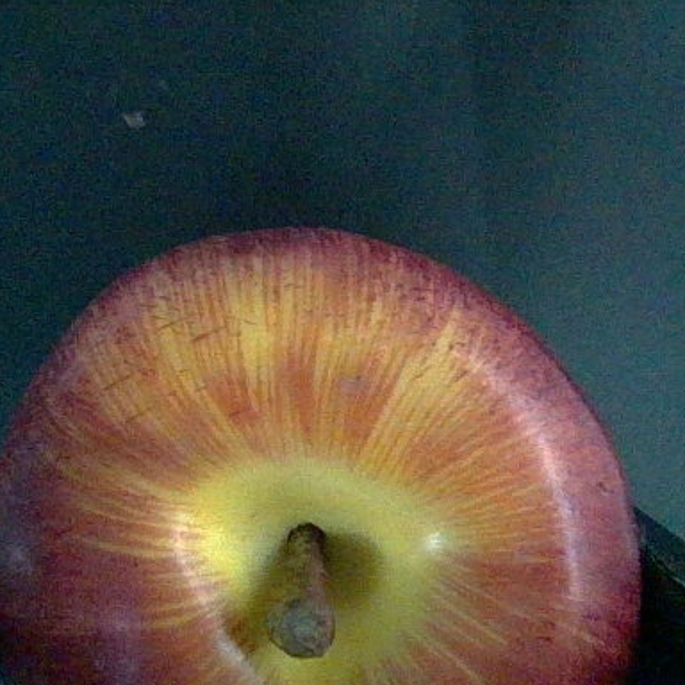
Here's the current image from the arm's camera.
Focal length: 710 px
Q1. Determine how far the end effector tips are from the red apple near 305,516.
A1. About 3 centimetres straight-line.

